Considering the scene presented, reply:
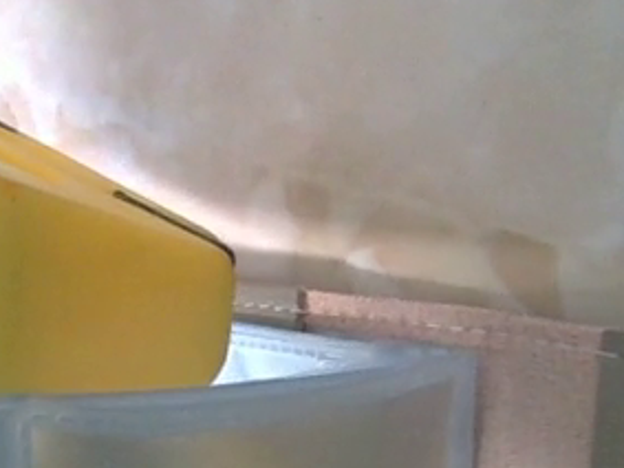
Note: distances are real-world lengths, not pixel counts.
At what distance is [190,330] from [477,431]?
0.042 m

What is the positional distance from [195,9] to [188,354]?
0.079 metres

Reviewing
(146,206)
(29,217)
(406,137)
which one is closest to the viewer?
(29,217)

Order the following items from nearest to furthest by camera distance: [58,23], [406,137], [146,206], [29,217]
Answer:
[29,217]
[146,206]
[406,137]
[58,23]

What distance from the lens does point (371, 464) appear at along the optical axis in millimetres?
101

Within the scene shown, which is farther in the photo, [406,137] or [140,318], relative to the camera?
[406,137]

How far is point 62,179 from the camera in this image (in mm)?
87

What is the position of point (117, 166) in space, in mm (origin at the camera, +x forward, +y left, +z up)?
(167, 38, 13)

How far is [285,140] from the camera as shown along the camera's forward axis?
0.138 m

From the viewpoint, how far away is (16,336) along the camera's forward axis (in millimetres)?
73

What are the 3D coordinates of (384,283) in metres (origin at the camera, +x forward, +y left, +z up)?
(0.124, -0.010, -0.007)

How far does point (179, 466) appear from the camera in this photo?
0.084 metres

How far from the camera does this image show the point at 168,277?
0.089m

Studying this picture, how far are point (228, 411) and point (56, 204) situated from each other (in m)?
0.029

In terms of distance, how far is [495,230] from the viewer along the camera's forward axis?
113mm

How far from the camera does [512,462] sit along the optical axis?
110 mm

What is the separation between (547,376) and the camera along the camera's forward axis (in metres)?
0.108

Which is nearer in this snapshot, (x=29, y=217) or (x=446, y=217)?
(x=29, y=217)

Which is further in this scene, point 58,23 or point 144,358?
point 58,23

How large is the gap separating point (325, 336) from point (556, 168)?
41mm

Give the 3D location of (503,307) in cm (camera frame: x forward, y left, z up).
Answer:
(11.2, -2.3, -0.9)

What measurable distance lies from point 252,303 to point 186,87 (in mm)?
41
